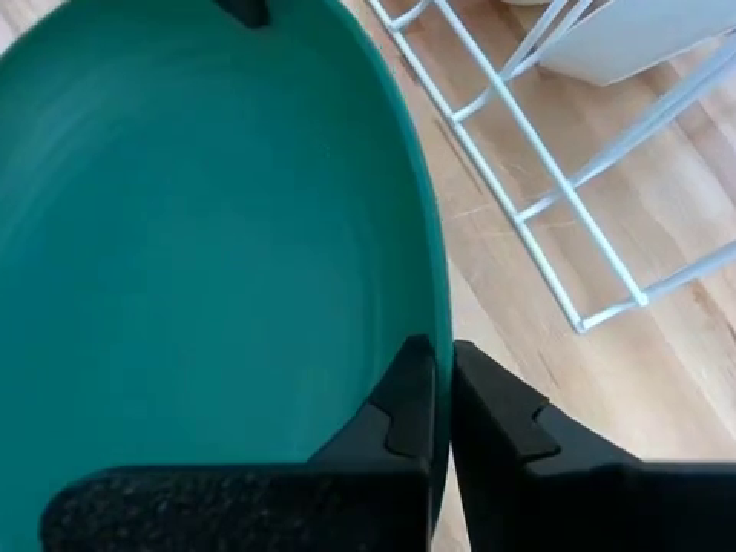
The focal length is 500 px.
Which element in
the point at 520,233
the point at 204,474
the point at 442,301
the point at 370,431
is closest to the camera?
the point at 204,474

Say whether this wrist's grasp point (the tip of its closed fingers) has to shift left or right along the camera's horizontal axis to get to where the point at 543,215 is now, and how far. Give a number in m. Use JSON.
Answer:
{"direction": "right", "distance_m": 0.085}

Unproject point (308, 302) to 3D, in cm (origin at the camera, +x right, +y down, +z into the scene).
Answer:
(-1.6, 0.8, 14.2)

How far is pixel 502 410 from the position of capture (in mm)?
72

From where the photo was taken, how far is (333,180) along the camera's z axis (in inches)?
5.56

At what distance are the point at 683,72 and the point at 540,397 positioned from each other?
0.36m

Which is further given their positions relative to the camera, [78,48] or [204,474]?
[78,48]

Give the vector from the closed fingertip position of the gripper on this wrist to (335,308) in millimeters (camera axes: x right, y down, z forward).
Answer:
(-26, -10, 30)

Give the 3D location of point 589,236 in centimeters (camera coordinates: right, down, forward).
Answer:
(13.0, -2.3, 28.4)

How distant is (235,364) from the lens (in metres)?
0.15

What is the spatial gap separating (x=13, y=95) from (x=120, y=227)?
0.207ft

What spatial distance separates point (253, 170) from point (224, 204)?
0.01 m

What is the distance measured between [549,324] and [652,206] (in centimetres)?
10.9

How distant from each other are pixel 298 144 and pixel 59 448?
123mm

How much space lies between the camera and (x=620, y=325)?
0.27 metres

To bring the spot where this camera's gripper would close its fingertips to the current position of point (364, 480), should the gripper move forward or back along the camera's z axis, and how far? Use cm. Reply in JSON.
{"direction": "back", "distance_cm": 7.3}

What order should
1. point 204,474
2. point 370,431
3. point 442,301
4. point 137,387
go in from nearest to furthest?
point 204,474
point 370,431
point 442,301
point 137,387

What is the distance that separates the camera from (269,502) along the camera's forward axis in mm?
36

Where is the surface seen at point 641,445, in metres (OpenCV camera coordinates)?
(0.144, 0.089, 0.251)

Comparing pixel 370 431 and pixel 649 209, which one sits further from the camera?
pixel 649 209

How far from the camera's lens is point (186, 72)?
0.17m

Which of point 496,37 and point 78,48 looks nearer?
point 78,48

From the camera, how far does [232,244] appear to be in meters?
0.16

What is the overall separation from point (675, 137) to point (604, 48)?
139 mm

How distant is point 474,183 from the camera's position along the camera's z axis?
287 mm

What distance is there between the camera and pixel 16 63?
18.0 cm

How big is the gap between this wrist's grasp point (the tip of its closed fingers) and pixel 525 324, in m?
0.17
